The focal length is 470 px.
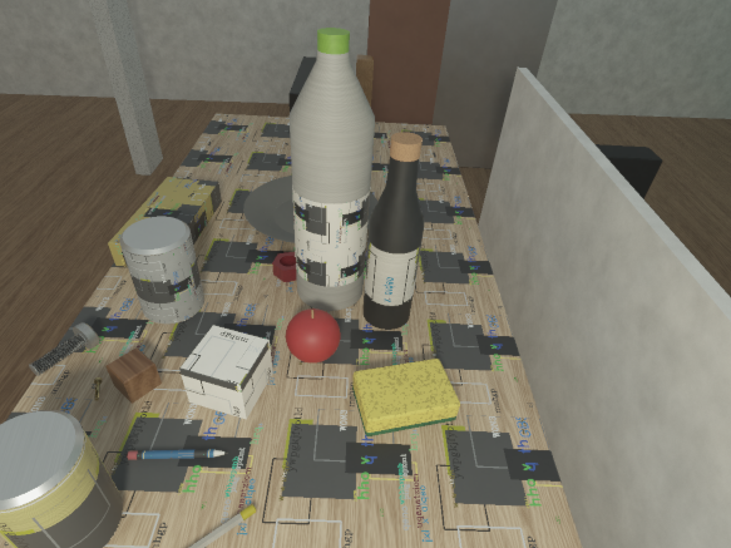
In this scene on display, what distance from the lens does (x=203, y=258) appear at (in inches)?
26.27

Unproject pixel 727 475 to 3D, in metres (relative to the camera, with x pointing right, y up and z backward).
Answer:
(0.320, -0.178, -0.418)

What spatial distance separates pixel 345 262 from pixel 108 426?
0.30 metres

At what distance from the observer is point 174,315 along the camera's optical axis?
0.55 metres

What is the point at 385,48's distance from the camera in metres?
1.65

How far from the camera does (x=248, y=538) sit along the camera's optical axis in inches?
15.03

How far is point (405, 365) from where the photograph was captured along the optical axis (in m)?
0.50

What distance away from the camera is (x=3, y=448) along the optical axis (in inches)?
12.39

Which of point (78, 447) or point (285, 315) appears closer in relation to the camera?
point (78, 447)

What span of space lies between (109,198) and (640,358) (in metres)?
2.04

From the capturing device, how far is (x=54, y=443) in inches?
12.59

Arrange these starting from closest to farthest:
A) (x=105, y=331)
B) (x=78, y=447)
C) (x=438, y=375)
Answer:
(x=78, y=447) → (x=438, y=375) → (x=105, y=331)

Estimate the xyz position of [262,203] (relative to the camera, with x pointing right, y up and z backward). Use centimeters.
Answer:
(-16.7, 11.4, -76.9)

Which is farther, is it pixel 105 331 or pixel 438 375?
pixel 105 331

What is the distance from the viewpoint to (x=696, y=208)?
2.20 meters

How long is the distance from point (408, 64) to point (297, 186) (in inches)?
53.51

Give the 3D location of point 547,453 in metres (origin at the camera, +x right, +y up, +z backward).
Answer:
(0.177, -0.175, -0.460)

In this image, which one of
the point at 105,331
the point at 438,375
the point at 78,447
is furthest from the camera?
the point at 105,331

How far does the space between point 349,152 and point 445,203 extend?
38.9cm

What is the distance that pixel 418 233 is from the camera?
50.2cm

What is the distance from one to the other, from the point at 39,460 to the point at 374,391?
27.8cm

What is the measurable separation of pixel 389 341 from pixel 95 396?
0.32 metres

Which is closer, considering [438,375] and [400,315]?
[438,375]
